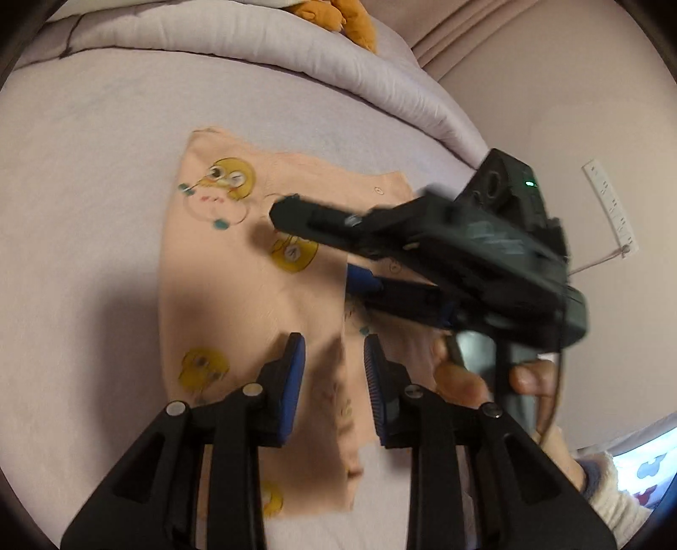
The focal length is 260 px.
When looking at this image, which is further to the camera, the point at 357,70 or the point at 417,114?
the point at 417,114

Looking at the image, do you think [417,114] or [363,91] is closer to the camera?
[363,91]

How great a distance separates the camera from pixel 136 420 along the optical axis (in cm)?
7.4

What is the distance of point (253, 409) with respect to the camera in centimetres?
6.7

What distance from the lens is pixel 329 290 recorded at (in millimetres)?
139

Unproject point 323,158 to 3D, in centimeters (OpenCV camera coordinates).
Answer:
(-1.4, -10.7, 21.9)

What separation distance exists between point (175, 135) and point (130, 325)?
133 millimetres

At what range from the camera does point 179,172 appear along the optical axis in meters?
0.128

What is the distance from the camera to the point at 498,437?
54 millimetres

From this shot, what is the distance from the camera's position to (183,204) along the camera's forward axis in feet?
0.390

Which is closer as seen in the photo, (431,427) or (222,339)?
(431,427)

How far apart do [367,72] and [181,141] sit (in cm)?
31.0

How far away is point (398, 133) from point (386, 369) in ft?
1.285

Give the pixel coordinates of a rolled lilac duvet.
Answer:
(253, 42)

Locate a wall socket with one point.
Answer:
(609,203)

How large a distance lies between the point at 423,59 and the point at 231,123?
1312mm

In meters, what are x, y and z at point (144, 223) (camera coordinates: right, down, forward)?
(-0.103, -0.028, 0.108)

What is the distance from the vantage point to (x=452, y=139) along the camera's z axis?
0.493 m

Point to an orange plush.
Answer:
(350,21)

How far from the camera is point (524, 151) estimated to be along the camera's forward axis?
0.836 m
